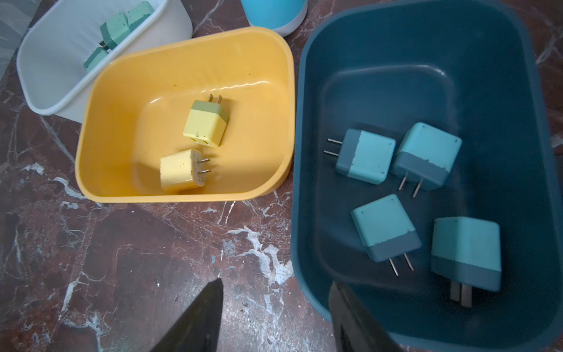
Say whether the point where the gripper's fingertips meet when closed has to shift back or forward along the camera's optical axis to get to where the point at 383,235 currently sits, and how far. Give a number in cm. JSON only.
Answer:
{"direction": "forward", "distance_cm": 7.6}

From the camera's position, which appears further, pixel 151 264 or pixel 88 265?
pixel 88 265

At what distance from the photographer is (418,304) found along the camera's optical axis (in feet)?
0.547

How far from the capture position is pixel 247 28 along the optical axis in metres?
0.199

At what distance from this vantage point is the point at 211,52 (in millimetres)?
223

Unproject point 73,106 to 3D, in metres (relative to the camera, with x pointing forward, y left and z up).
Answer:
(0.254, 0.259, 0.085)

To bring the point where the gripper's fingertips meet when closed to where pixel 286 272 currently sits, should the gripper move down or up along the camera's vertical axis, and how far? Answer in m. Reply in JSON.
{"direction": "down", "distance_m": 0.044}

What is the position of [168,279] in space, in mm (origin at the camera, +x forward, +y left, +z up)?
(239, 129, -115)

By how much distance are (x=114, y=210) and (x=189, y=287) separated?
0.501 feet

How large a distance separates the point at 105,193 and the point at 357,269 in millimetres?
276

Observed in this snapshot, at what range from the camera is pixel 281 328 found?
20.2cm

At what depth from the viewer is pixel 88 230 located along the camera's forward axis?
0.279 meters

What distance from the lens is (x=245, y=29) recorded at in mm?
199

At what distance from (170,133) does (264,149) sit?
13.9 cm

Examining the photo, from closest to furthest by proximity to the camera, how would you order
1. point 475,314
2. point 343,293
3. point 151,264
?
point 343,293
point 475,314
point 151,264

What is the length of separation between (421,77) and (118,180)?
0.371m

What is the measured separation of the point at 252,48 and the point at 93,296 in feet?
1.149

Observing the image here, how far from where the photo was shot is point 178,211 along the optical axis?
9.97 inches

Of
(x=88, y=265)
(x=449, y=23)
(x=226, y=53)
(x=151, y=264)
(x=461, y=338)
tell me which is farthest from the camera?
(x=88, y=265)

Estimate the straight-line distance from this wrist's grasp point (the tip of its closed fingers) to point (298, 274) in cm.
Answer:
5.6

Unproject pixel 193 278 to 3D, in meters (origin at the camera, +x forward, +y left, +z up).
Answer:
(0.232, 0.095, -0.111)

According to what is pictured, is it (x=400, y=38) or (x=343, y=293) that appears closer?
(x=343, y=293)

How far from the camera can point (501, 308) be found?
13.8cm

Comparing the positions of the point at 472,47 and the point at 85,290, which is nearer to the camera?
the point at 472,47

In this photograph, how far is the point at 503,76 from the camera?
15.4 centimetres

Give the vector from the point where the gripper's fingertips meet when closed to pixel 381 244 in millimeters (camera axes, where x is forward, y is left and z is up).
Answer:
(75, -91, -3)

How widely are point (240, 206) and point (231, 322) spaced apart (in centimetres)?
11.6
